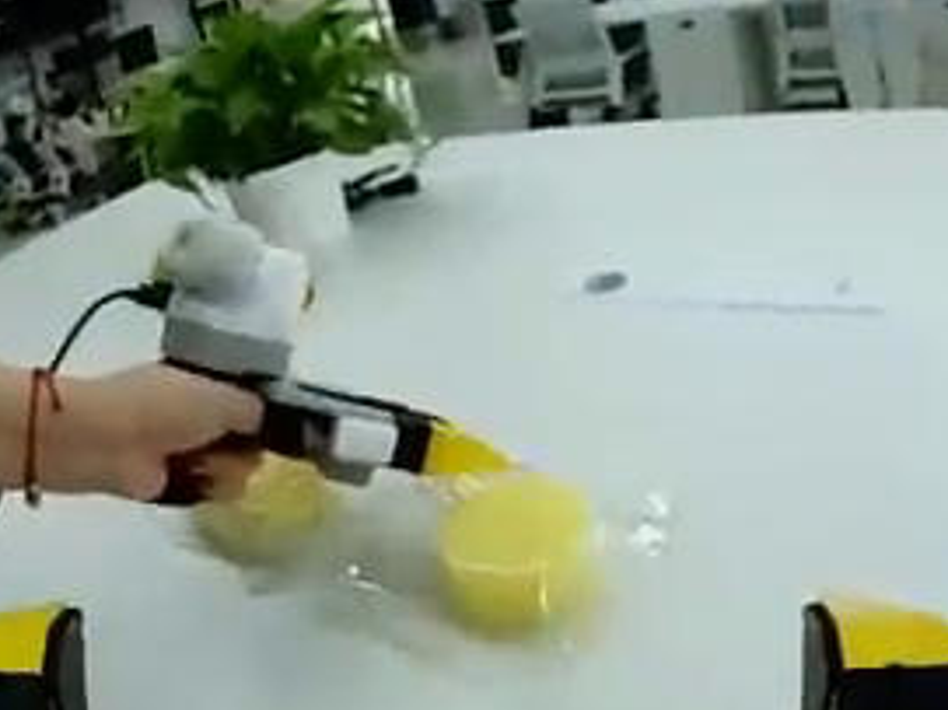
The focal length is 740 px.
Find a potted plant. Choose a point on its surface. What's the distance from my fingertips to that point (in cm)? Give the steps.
Where the fingertips would meet: at (503, 594), depth: about 12.8 cm
Potted plant: at (253, 113), depth: about 78.8 cm
Forward = object depth - fingertip depth = 78.8 - 12.8 = 66.0 cm
Right of the fingertips: about -22.1 cm
Down from the fingertips: about -25.5 cm
Distance = sqrt(forward^2 + right^2 + down^2) = sqrt(66.0^2 + (-22.1)^2 + (-25.5)^2) = 74.1 cm
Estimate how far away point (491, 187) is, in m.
1.023
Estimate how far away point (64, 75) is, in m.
4.911
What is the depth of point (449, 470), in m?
0.381
